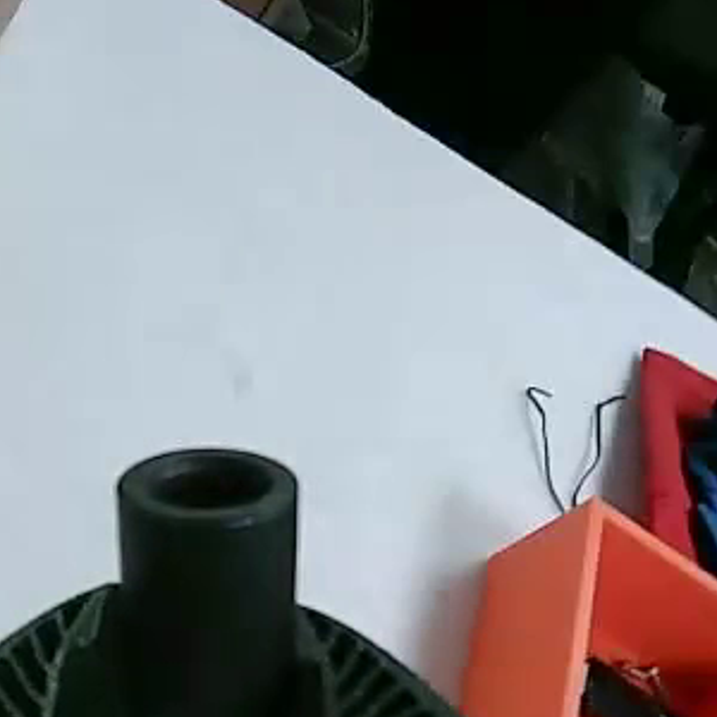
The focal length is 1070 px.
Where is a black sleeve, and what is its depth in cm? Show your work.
Position in the image: (209, 622)
Edges: (123, 629), (299, 629)
Size in pixels = 299 - 123 = 176 px
Actual size ≈ 2.1 cm
Depth = focal length · actual size / size in pixels = 1070 · 2.1 / 176 = 12.8 cm
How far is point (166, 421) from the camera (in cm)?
34.1
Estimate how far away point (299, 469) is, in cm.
35.9
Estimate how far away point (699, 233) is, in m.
1.740
